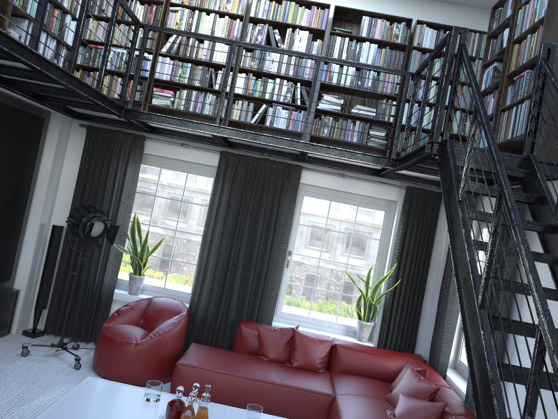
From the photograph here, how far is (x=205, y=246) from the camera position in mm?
5351

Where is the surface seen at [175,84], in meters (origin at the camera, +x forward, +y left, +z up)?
(5.36, 1.15, 1.17)

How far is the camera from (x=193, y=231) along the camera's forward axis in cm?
560

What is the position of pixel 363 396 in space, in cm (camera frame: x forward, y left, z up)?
(424, -74, -181)

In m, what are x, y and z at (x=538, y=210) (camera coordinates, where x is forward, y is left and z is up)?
(3.02, -1.62, -0.13)

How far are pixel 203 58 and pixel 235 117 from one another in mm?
747

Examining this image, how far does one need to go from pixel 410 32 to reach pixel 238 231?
2.85 metres

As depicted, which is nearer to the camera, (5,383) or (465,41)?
(465,41)

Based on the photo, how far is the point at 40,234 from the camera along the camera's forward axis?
17.5 ft

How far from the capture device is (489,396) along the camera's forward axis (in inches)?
78.1

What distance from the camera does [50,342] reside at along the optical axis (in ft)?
16.9

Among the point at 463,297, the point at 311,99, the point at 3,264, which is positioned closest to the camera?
the point at 463,297

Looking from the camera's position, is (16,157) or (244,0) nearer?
(16,157)

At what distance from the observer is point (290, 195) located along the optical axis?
17.5ft

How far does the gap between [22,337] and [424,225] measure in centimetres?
449

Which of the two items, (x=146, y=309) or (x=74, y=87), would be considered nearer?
(x=74, y=87)

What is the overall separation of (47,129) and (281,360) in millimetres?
3501

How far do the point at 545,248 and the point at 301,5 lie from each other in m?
3.74

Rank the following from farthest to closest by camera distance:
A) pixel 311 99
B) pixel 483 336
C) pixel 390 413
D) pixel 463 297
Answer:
pixel 311 99 > pixel 390 413 > pixel 463 297 > pixel 483 336

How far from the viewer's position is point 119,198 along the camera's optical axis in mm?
5374

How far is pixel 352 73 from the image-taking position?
5.21 meters

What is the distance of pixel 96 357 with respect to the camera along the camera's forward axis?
4.58m

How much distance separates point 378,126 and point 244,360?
288 centimetres
